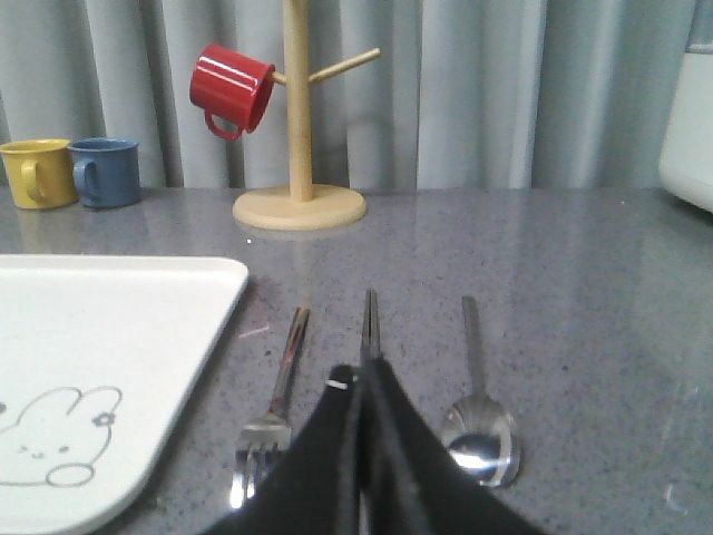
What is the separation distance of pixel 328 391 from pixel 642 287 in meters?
0.398

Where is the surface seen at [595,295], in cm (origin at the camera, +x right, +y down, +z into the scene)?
(18.1, 3.1, 41.1)

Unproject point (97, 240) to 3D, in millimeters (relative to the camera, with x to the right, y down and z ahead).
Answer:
(-246, -14, 532)

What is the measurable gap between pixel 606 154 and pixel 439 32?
25.9 cm

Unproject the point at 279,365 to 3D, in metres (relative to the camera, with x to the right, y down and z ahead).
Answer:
(-0.044, 0.066, 0.328)

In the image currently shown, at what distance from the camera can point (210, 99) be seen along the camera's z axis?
553 millimetres

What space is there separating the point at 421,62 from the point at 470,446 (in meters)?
0.500

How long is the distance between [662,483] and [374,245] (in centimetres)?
31.5

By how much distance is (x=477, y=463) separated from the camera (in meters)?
0.248

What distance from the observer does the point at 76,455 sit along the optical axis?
0.256m

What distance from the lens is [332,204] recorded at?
0.605 m

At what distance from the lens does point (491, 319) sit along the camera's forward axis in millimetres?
379

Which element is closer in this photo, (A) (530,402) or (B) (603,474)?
(B) (603,474)

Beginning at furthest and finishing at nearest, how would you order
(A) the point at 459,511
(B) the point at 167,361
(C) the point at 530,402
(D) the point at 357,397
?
(B) the point at 167,361 → (C) the point at 530,402 → (D) the point at 357,397 → (A) the point at 459,511

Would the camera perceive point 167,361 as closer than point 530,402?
No

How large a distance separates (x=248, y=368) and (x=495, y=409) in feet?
0.465

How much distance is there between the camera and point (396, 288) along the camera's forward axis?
0.426 meters

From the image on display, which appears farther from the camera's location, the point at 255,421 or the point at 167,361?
the point at 167,361

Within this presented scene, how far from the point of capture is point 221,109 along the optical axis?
0.558 m

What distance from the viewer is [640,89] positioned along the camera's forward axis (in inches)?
26.27

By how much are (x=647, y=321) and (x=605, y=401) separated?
10.9cm

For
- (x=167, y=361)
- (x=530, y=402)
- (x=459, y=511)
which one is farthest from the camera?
(x=167, y=361)

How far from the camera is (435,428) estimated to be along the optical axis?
0.274 metres
